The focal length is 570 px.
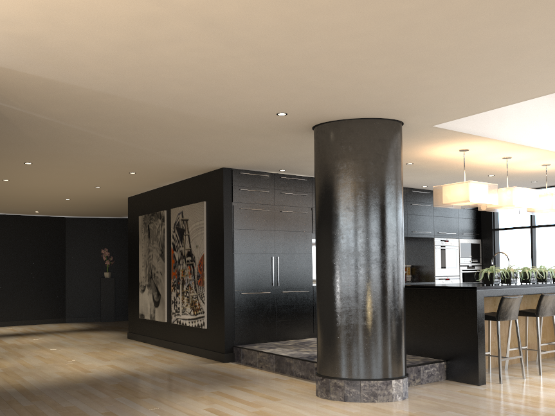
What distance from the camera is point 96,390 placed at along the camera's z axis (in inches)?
236

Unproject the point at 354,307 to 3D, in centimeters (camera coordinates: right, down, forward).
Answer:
(74, 95, 539)

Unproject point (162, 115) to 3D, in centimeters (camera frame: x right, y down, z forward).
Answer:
(-107, -86, 540)

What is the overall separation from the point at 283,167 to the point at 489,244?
17.2 ft

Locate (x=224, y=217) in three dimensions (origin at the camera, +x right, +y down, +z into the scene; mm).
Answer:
(-747, 143, 7964)

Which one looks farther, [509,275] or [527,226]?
[527,226]

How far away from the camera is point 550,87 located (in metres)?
4.71

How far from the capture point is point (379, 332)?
5.35 meters

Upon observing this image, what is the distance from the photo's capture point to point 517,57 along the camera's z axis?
4.05 metres

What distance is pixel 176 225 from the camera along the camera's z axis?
913 centimetres

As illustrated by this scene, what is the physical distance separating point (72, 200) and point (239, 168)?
4.90m

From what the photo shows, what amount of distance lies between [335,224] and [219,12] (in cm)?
271

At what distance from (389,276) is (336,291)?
0.53 m

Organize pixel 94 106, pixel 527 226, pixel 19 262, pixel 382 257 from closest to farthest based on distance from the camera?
pixel 94 106 < pixel 382 257 < pixel 527 226 < pixel 19 262

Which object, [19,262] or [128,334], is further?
[19,262]

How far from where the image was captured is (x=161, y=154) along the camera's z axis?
7.14m

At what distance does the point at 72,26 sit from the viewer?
11.4 feet

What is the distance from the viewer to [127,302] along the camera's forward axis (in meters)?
14.9

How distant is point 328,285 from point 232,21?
2.90 meters

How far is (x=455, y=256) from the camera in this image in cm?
1077

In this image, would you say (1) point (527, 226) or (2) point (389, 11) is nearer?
(2) point (389, 11)

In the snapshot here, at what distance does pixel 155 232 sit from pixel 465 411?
6.33m

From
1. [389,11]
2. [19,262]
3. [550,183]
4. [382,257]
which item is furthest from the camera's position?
[19,262]
